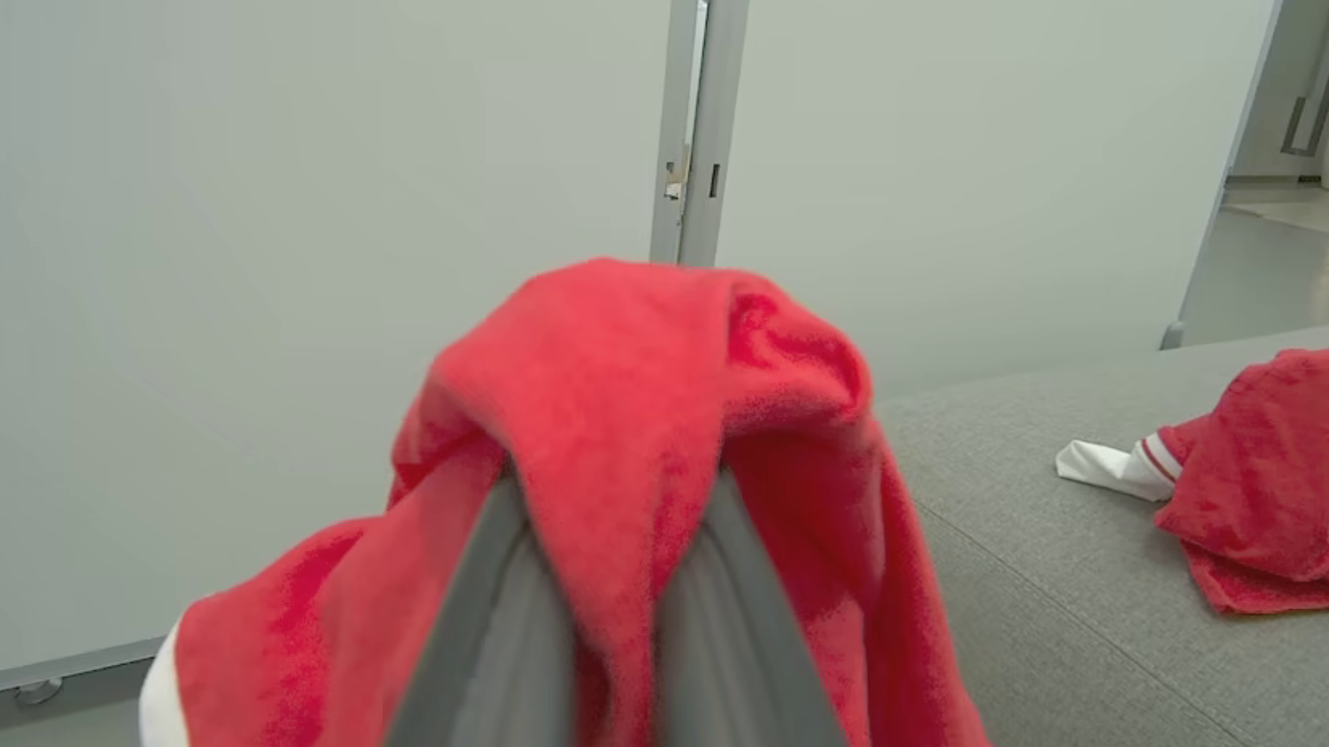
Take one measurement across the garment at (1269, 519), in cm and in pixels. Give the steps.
Actual size ~ 13.1 cm
Edge pixels: (1265, 366), (1273, 613)
Size in pixels = sqrt((1273 - 1265)**2 + (613 - 366)**2) = 247 px
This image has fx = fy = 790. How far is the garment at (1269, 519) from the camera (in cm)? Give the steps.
Depth = focal length * actual size / size in pixels = 790 * 13.1 / 247 = 41.9 cm
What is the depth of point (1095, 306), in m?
1.185
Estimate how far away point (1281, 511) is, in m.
0.405
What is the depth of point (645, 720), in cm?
6.5
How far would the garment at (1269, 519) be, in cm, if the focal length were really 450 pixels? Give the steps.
Depth = focal length * actual size / size in pixels = 450 * 13.1 / 247 = 23.9 cm
